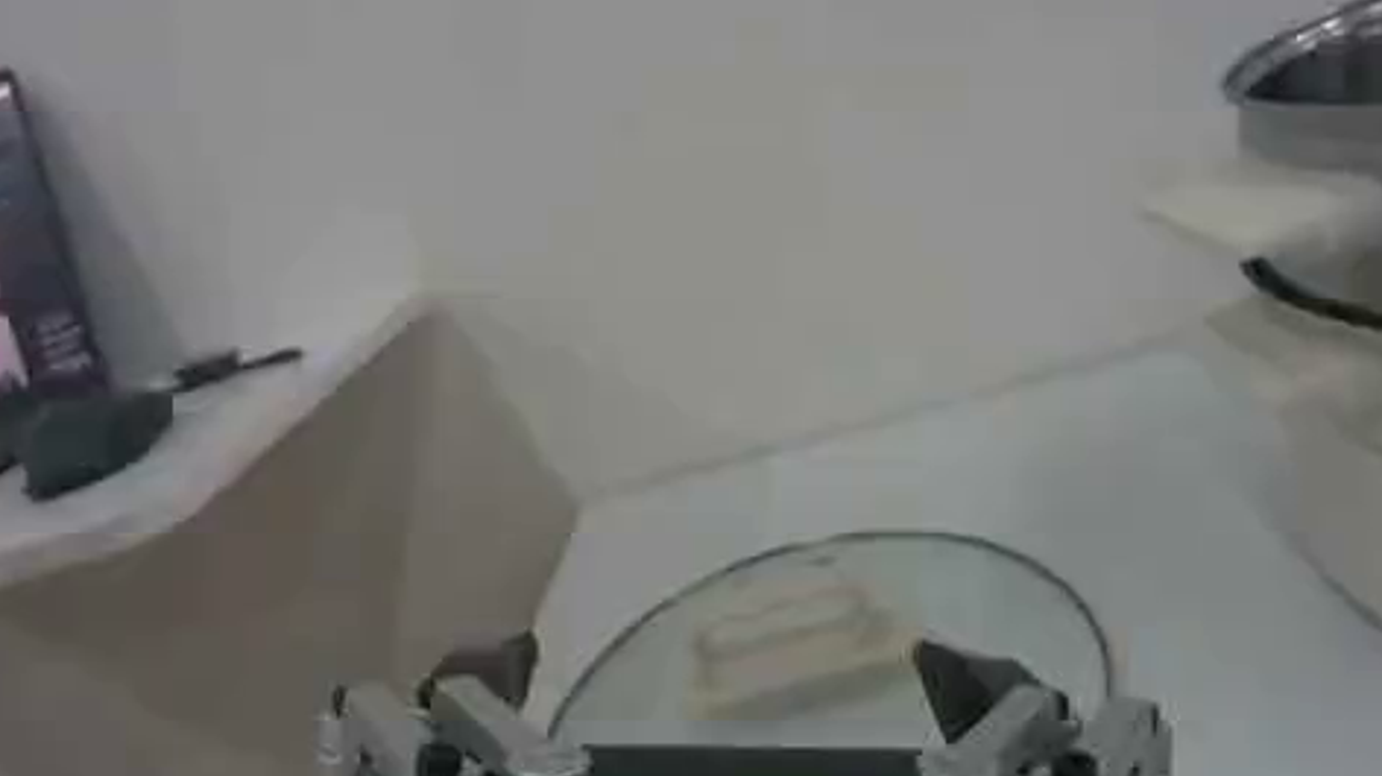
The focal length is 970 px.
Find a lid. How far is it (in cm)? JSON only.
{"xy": [762, 660], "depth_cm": 46.3}
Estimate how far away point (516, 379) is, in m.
0.768
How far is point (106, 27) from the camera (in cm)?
70.3
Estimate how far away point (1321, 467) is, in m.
0.388
